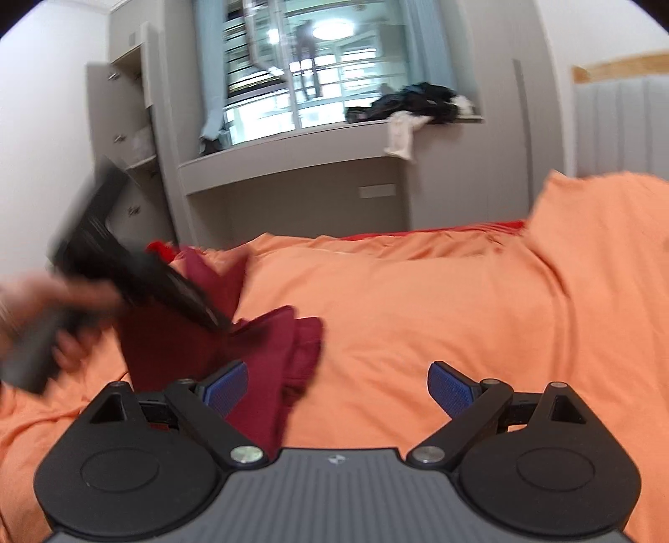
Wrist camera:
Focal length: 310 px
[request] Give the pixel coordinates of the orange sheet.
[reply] 460,318
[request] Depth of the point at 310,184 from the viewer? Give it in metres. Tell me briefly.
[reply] I'd say 2.21 metres.
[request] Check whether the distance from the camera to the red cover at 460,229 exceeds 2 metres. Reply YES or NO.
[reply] NO.
